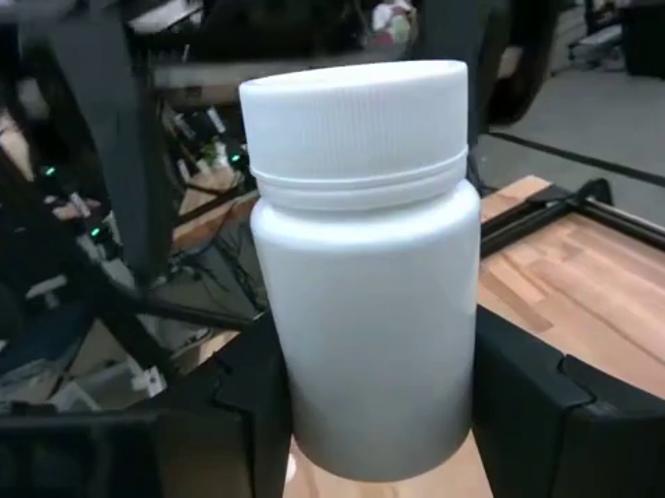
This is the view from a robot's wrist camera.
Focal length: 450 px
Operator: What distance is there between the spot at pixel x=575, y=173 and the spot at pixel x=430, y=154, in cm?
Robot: around 282.0 cm
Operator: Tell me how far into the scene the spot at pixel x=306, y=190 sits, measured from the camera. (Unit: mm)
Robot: around 64 mm
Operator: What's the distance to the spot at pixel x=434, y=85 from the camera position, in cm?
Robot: around 6.0 cm
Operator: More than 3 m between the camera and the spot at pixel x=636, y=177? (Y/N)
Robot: N
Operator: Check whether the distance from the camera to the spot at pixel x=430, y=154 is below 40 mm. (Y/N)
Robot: N
